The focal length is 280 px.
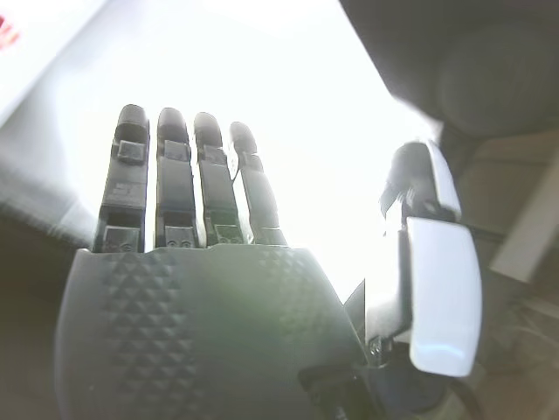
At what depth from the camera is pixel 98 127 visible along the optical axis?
369mm

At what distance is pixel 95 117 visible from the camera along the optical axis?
1.192 ft

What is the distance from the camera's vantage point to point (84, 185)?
39.6cm

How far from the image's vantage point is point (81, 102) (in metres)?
0.35

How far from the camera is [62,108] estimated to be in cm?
34.9

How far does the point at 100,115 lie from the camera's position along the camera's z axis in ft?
1.20

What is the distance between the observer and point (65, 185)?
39.1cm
